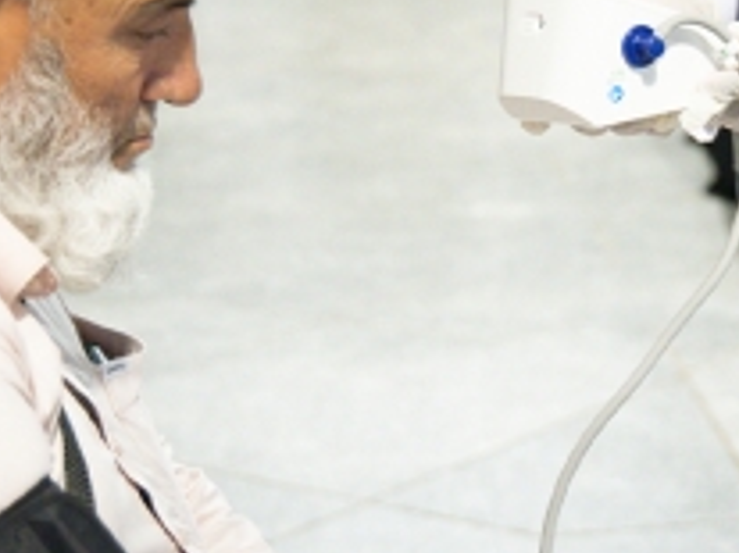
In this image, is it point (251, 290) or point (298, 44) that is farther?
point (298, 44)

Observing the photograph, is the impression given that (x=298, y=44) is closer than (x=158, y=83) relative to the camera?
No

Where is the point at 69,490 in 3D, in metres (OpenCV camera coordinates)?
(-0.20, 0.14, 1.64)

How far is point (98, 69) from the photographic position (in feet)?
5.82

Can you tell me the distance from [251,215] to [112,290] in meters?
0.57

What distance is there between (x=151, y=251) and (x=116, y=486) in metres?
3.33

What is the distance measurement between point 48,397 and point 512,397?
2.57 meters

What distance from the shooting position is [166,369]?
14.4 feet

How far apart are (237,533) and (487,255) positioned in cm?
282

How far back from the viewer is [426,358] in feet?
14.3

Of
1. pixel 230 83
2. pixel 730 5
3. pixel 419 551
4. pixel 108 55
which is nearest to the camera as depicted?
pixel 108 55

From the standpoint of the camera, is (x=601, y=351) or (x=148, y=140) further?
(x=601, y=351)

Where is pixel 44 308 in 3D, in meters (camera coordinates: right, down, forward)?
(-0.24, 0.02, 1.85)

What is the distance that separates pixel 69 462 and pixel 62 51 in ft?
0.99

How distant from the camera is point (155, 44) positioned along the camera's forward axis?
5.94 feet

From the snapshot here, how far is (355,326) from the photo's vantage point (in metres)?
4.56

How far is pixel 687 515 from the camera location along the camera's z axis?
3683mm

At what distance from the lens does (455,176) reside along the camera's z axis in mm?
5450

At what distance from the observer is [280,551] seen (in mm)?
3639

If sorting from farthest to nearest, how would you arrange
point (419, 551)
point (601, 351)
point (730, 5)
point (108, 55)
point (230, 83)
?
point (230, 83)
point (601, 351)
point (419, 551)
point (730, 5)
point (108, 55)

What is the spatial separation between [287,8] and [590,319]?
2.80 meters

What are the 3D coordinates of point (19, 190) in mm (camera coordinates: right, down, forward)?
(-251, -62, 1765)

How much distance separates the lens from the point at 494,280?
477 cm
